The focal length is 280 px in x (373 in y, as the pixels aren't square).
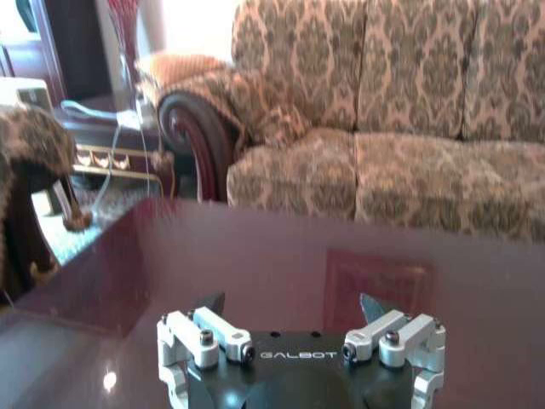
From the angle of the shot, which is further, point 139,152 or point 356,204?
point 139,152

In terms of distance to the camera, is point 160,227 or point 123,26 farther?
point 123,26

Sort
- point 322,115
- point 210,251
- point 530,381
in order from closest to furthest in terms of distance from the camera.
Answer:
point 530,381 → point 210,251 → point 322,115

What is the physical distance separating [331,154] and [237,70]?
2.095 ft

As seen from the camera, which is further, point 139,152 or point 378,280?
point 139,152

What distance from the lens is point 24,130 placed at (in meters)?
0.802

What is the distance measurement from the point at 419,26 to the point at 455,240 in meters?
1.110

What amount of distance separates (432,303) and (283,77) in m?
1.281

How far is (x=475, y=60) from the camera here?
1354 mm

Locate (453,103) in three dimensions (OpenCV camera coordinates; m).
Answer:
(0.904, -0.400, 1.400)

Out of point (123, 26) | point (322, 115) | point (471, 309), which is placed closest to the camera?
point (471, 309)

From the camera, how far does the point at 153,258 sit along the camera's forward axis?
574 millimetres

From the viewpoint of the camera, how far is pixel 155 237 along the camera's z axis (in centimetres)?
63.3

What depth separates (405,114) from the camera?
57.23 inches

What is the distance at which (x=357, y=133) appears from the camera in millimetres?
1516

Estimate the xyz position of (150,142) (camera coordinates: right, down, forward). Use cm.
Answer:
(-59.6, -23.4, 130.6)

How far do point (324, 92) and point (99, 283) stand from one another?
1.303 meters

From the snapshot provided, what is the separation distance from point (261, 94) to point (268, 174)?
1.138 ft

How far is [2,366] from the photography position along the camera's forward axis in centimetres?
38.9

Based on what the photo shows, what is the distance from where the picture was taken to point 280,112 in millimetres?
1303

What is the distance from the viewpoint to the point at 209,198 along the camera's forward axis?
4.061 feet

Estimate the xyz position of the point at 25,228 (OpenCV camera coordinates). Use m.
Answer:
(-0.759, 0.047, 0.831)

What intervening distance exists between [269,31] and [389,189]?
965mm
